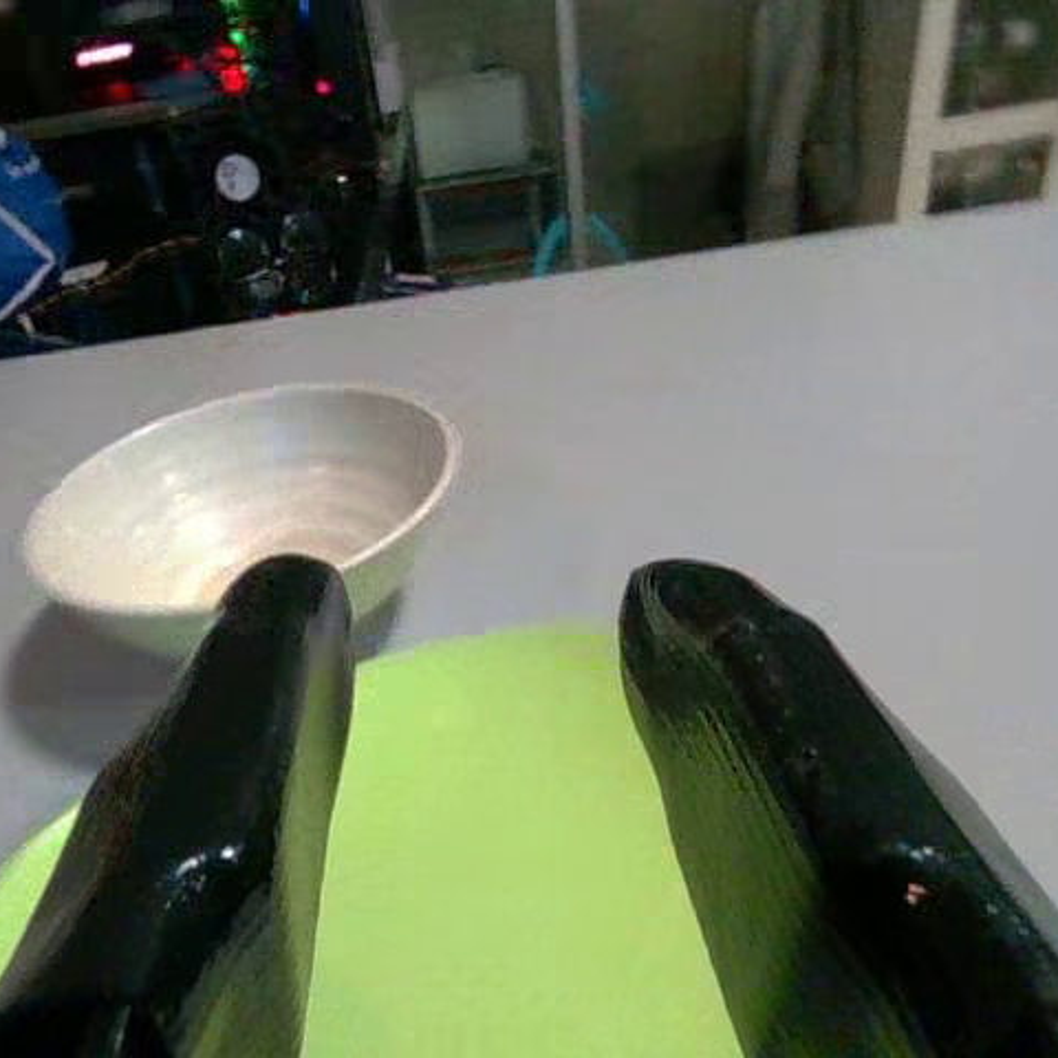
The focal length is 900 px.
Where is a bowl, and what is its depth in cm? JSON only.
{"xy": [241, 499], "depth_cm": 37.8}
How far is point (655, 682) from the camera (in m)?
0.09
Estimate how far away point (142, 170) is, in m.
1.03
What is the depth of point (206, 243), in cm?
101.1
